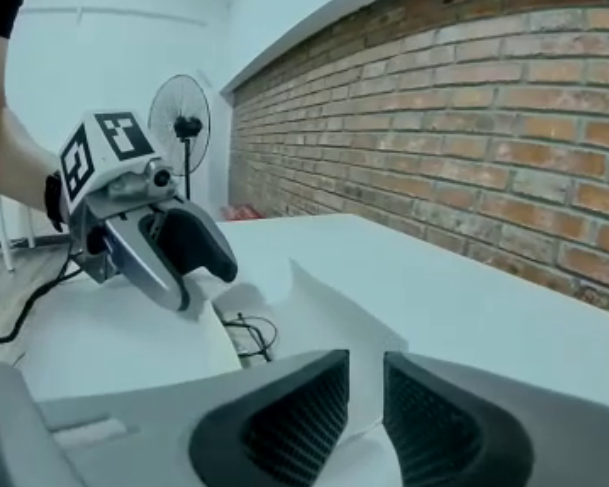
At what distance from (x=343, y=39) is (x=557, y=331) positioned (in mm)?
1109

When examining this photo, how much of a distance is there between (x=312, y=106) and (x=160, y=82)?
6.200 ft

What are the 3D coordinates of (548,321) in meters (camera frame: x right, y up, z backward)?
(0.283, -0.102, -0.212)

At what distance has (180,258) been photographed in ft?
0.940

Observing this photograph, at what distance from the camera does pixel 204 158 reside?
241.6 cm

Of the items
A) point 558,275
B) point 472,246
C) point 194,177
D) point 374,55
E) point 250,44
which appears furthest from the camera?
point 194,177

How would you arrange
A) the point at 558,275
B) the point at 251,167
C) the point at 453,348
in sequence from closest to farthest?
the point at 453,348
the point at 558,275
the point at 251,167

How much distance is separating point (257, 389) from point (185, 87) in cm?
251.9

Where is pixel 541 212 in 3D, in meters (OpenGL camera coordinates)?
(0.432, 0.053, -0.340)

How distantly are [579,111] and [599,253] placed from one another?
0.858ft

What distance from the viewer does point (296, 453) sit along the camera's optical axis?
3.09 inches

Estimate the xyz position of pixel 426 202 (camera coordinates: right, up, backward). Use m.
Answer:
(0.304, 0.103, -0.587)

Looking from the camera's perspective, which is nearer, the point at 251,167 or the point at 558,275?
the point at 558,275

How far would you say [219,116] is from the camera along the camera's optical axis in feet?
7.725

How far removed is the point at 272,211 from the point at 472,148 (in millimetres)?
1252

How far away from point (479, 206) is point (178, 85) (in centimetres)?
241.1

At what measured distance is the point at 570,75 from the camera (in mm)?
242

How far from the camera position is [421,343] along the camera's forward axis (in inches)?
8.34

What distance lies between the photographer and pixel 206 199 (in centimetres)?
252.3

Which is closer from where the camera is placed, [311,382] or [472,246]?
[311,382]

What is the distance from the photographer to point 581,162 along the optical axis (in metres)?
0.263

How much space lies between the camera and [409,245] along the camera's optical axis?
0.482m
